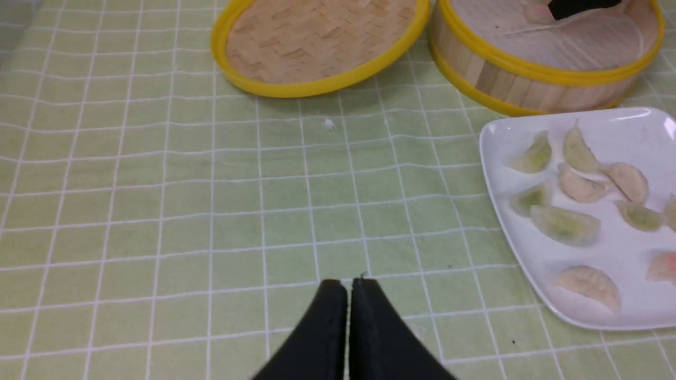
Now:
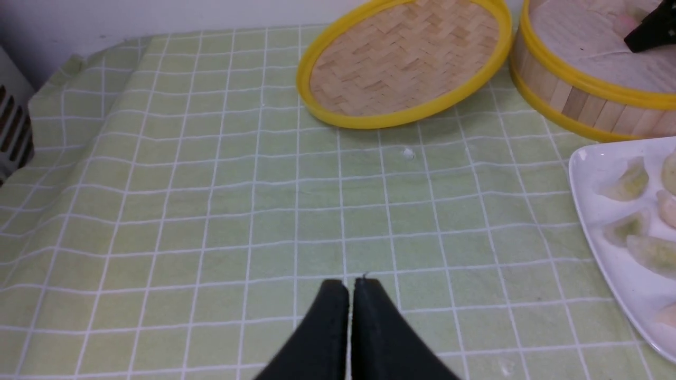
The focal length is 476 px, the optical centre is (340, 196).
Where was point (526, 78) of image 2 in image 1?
[443, 52]
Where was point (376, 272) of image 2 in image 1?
[295, 244]
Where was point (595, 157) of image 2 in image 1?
[504, 131]
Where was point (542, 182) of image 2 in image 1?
[456, 155]
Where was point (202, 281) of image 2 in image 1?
[108, 256]
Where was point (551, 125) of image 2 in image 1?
[465, 99]
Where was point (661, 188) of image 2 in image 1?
[562, 160]
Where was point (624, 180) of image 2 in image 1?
[530, 153]
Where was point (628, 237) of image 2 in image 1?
[532, 207]
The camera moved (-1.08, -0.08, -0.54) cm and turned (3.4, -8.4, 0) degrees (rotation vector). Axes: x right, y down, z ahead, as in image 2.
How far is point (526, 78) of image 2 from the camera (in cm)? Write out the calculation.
In image 1: (443, 52)
Lens distortion: small
Without the rotation = (443, 52) rotated by (-3.4, 8.4, 0) degrees = (517, 77)
Disparity in x = 517 − 526 = -9 px, too small to triangulate
Estimated depth ≈ 55.6 cm
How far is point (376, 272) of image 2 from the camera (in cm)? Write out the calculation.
In image 1: (295, 244)
Lens distortion: small
Without the rotation = (295, 244) rotated by (-3.4, 8.4, 0) degrees = (365, 273)
Disparity in x = 365 − 376 = -11 px
Pixels from centre = 365 − 340 = 25 px
Depth = (focal length × move right − pixels from centre × move ahead) / disparity = (476 × (-1.08) − 25 × (-0.54)) / (-11) = (-514.08 − (-13.5)) / (-11) = -500.58 / (-11) = 45.5 cm
